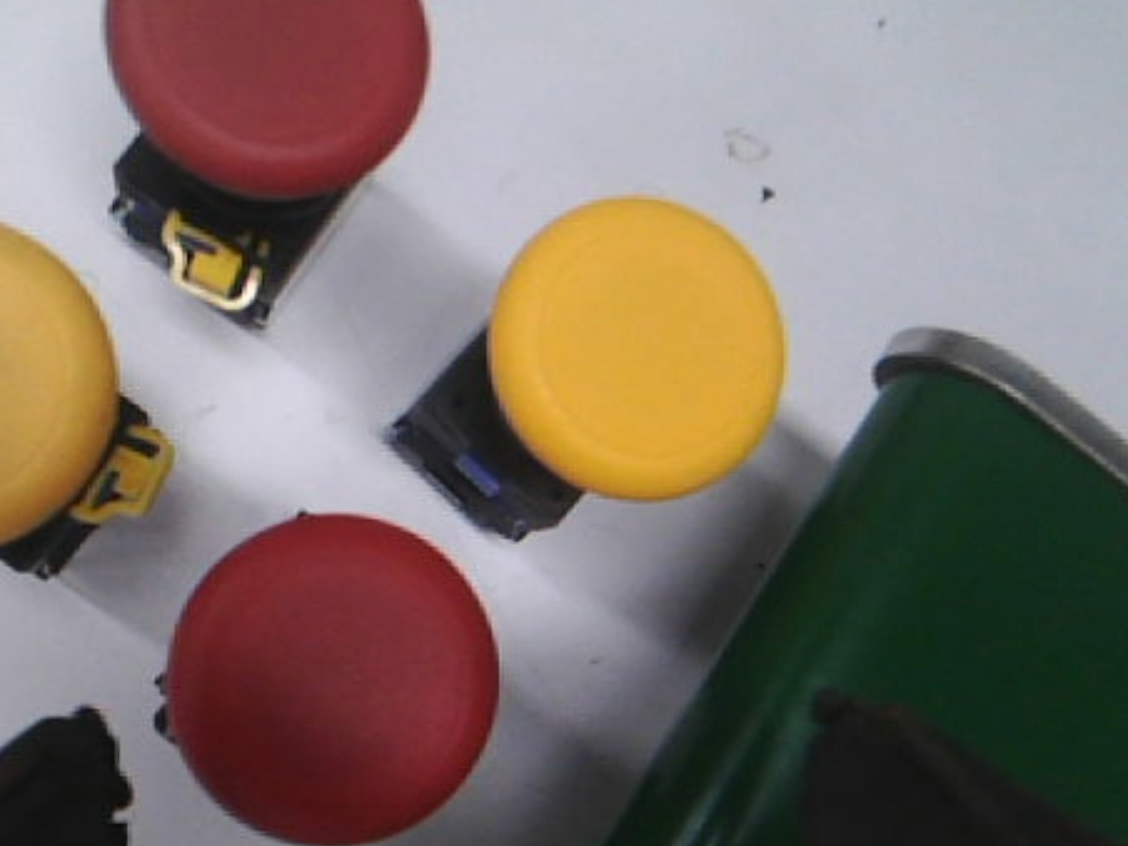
Pretend the robot grabs the red button at <273, 78> and brings it to the yellow button at <635, 340>. Does the gripper carry it left or right in the frame?
right
Take the red button at <273, 78> as the reference point: in the frame, is the yellow button at <635, 340> up or down from it?
down
Assess: is the yellow button at <635, 340> too wide for a finger spread of 6 centimeters? Yes or no?
no
